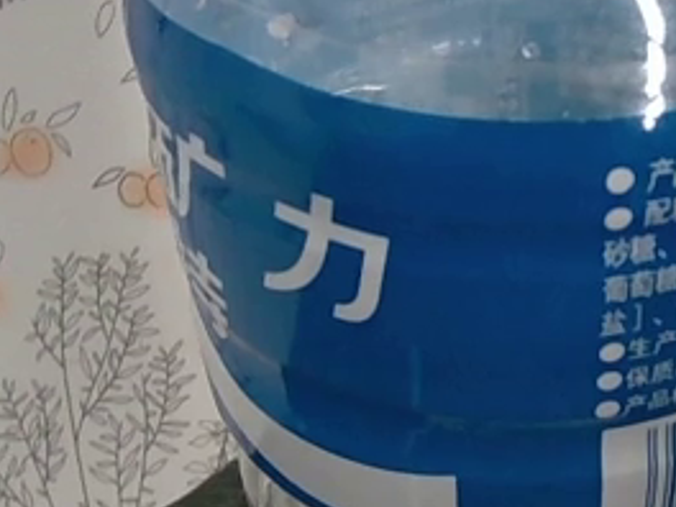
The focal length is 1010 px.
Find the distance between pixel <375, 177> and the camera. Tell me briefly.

The distance from the camera to pixel <375, 177> is 6.3 centimeters.

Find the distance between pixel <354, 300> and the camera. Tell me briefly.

The distance from the camera to pixel <354, 300> is 6.8 centimeters.

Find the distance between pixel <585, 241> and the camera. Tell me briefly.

The distance from the camera to pixel <585, 241> is 6.1 centimeters.

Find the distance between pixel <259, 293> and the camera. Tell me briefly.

The distance from the camera to pixel <259, 293> is 7.4 centimeters.

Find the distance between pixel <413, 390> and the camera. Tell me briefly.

The distance from the camera to pixel <413, 390> is 7.0 centimeters.

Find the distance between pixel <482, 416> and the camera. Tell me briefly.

The distance from the camera to pixel <482, 416> is 7.0 centimeters.

